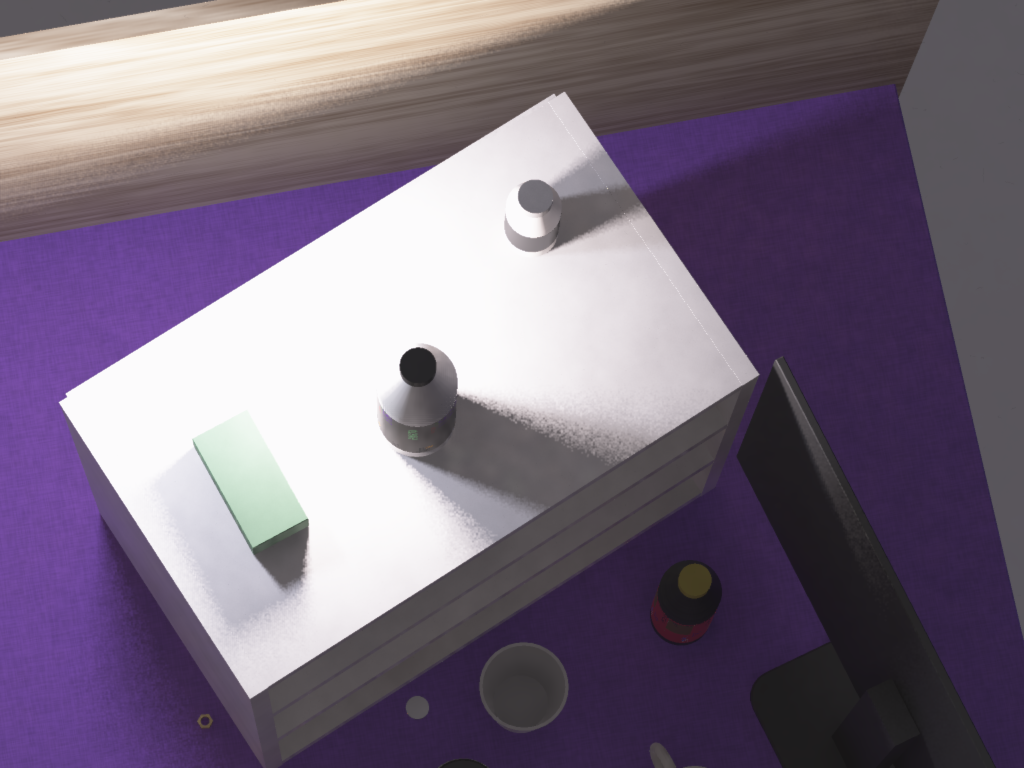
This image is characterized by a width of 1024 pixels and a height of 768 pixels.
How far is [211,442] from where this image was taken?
10.185ft

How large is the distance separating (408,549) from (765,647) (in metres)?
0.562

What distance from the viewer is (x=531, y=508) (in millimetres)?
3128

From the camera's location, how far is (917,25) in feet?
11.587

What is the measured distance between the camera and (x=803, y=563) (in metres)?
3.428

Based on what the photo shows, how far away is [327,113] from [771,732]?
72.3cm

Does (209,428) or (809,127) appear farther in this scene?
(809,127)

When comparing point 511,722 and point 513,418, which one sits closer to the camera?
point 513,418

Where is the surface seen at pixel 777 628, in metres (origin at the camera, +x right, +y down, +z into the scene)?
(0.256, 0.235, 3.561)

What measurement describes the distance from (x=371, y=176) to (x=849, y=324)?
49.4 cm

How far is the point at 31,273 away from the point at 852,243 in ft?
2.653

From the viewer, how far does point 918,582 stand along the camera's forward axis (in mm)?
3577

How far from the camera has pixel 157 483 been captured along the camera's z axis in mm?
3123

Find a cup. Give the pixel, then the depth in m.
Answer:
(523, 687), 3.535 m

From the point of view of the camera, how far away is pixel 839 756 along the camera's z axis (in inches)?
138.69

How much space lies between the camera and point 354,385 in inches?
123.99

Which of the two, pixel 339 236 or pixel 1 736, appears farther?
pixel 1 736

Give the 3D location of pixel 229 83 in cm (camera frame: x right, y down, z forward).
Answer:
(-25.2, -26.9, 330.7)
